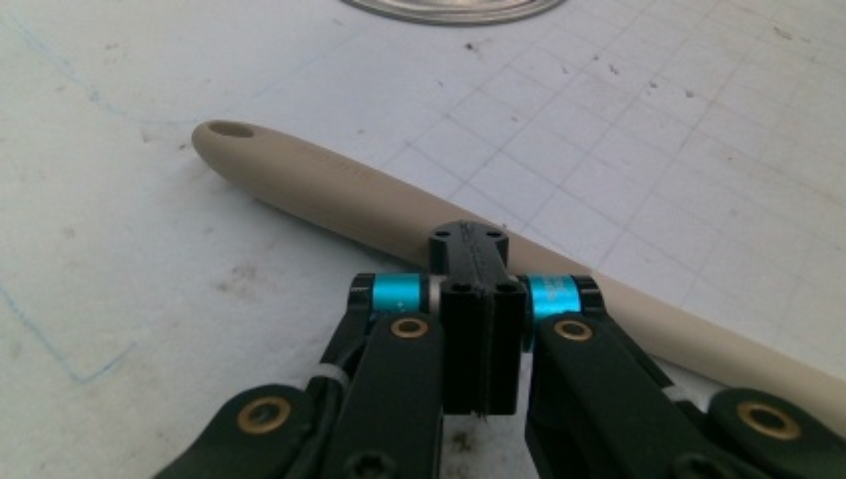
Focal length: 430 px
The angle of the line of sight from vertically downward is 32 degrees.
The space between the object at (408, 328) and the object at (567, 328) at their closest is 2.2cm.
